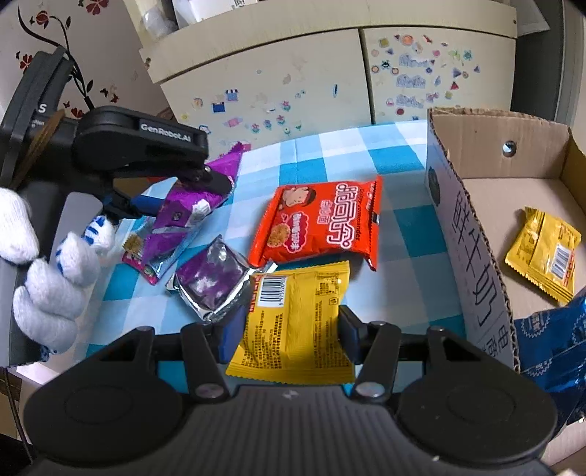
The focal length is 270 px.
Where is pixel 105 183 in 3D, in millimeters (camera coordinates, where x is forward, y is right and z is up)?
(139, -115, 39)

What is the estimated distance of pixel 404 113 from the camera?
0.325m

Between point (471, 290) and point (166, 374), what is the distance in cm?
22.1

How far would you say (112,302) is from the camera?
253mm

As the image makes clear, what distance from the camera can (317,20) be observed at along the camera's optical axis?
233 millimetres

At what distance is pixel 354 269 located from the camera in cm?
20.4

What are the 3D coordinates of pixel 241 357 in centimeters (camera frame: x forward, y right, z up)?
(12.4, -2.4, -5.4)

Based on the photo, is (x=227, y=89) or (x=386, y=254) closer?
(x=386, y=254)

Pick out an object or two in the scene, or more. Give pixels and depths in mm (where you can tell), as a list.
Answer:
- cardboard box [472,234]: 131 mm
- blue packet [549,340]
- yellow packet [296,314]: 126 mm
- pink-edged wrapper [141,265]

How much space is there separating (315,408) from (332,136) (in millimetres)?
345

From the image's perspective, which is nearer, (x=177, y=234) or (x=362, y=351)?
(x=362, y=351)

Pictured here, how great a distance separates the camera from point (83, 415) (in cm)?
3.7

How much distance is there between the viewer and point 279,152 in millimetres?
344

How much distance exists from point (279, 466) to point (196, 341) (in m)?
0.053

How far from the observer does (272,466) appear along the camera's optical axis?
0.035 metres

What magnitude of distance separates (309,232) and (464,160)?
16.6cm

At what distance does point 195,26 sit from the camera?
226 mm
